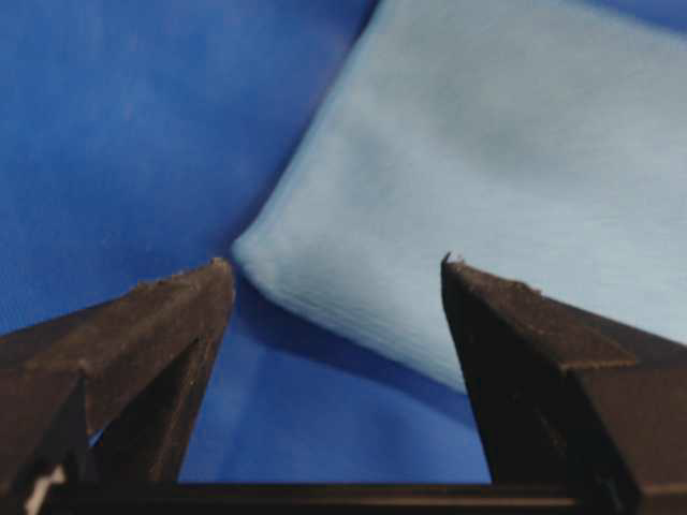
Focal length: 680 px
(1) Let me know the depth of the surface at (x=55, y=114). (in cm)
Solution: 23.0
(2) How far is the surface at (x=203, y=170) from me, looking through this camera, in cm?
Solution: 21.8
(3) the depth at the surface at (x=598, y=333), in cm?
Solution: 10.8
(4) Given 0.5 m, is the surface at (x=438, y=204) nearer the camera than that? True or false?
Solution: True
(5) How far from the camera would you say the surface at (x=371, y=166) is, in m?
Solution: 0.215
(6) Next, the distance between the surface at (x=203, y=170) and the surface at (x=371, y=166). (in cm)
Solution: 5.4
